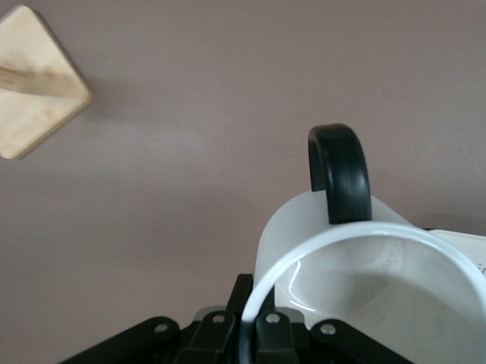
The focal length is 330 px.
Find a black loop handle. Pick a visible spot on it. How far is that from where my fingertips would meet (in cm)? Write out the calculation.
Where the fingertips would meet: pixel (254, 305), depth ≈ 16.4 cm
Black loop handle: pixel (339, 169), depth ≈ 12.2 cm
Forward = object depth − fingertip depth = 12.2 − 16.4 = -4.2 cm
Right of the fingertips ≈ 3.4 cm
Down from the fingertips ≈ -6.6 cm
Straight-line distance = √(forward² + right² + down²) = √((-4.2)² + 3.4² + (-6.6)²) = 8.5 cm
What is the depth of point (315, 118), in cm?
43.9
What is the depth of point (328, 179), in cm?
12.4
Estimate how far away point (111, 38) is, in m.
0.459
